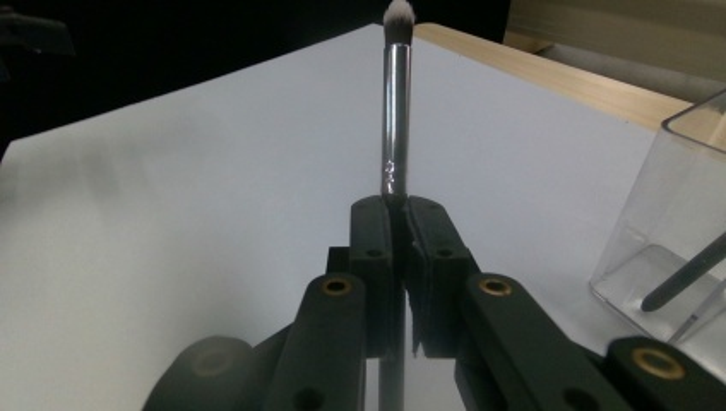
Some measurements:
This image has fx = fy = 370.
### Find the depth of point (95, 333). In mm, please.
220

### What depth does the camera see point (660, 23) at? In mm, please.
1136

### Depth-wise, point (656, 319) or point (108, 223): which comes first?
point (656, 319)

